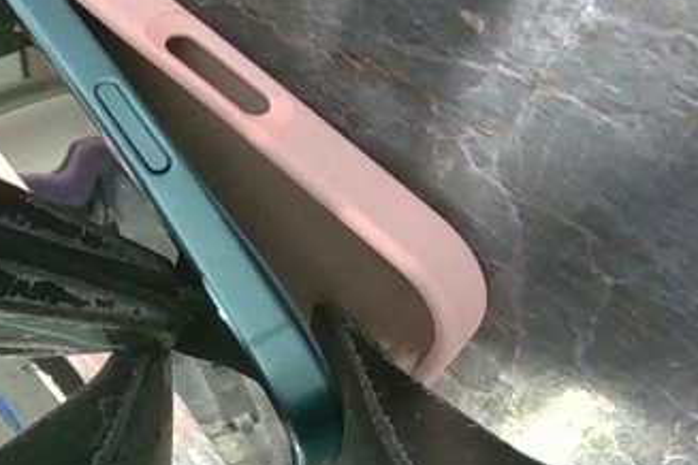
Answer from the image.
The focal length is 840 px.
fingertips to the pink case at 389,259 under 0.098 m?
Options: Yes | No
Yes
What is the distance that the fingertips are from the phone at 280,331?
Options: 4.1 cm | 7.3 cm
4.1 cm
